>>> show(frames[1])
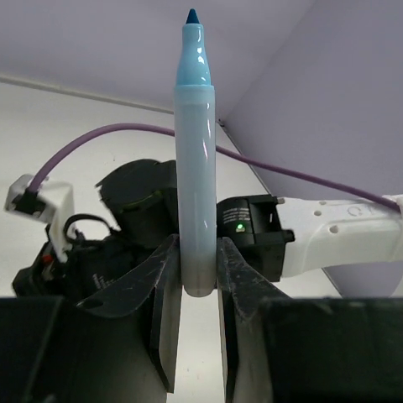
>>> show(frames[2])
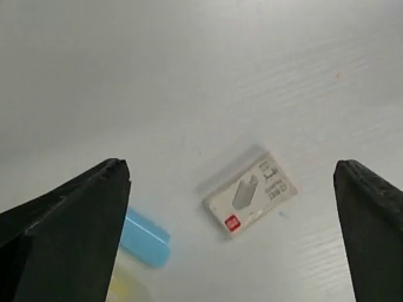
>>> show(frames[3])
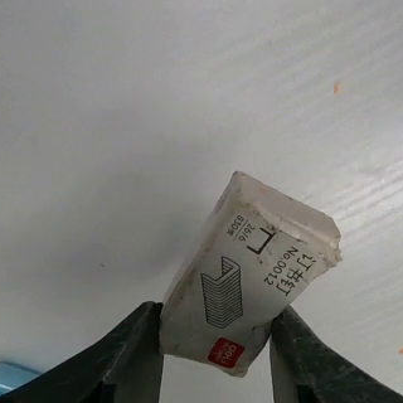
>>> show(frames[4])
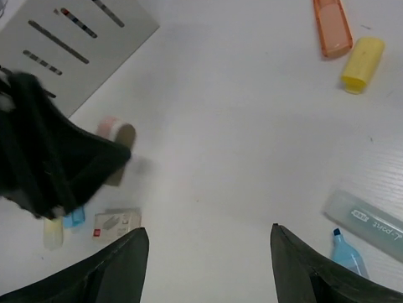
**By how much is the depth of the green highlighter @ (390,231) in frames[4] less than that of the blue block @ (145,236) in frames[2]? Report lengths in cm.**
4.3 cm

